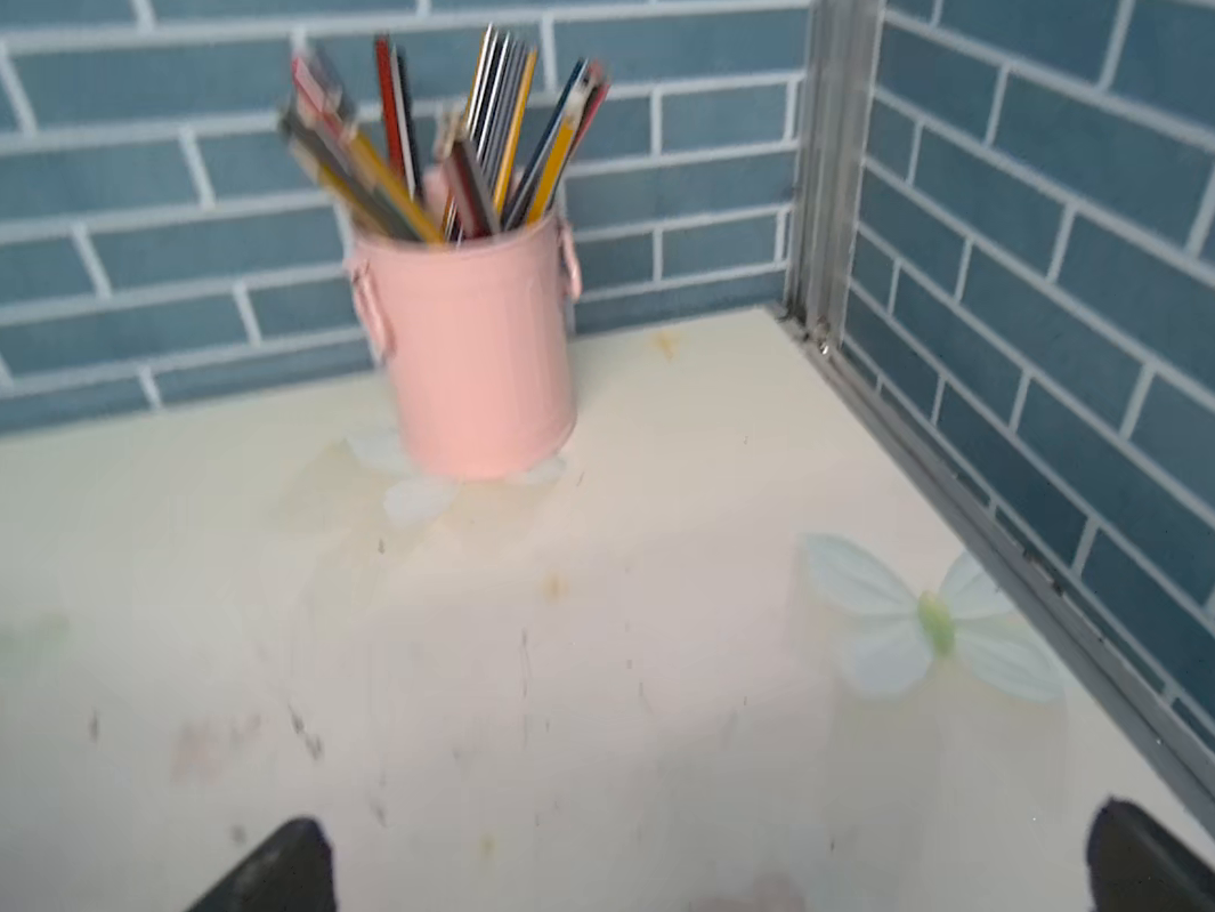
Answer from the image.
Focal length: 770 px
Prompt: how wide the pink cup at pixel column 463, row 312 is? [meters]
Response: Approximately 0.088 meters.

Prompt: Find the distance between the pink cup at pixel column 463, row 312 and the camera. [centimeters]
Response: Approximately 34.5 centimeters.

